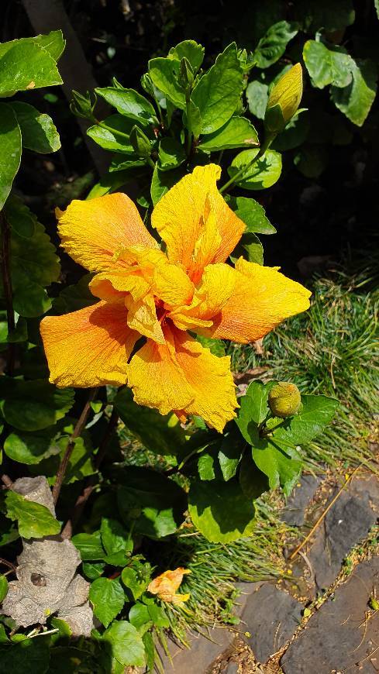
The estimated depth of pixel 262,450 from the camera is 0.594 m.
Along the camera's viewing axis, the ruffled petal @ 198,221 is 0.531 m out.
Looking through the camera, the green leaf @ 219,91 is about 0.602 m away.
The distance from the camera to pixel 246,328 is 0.539 m.
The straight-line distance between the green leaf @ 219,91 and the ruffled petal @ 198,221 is 0.114 m.
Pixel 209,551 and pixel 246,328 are 0.342 m apart.
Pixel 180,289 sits 0.507 m from the camera.
